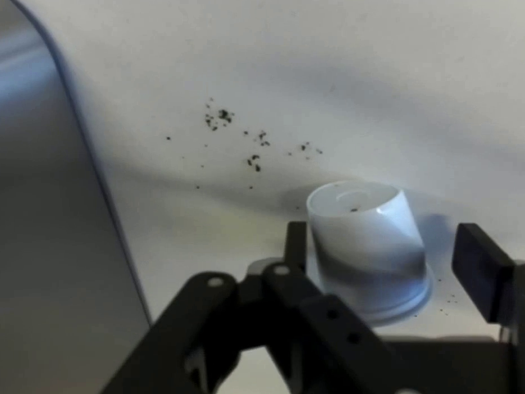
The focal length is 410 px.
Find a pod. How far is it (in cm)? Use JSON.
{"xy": [368, 241], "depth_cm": 15.0}
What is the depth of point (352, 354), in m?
0.081
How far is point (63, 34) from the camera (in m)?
0.155
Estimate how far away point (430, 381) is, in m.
0.083
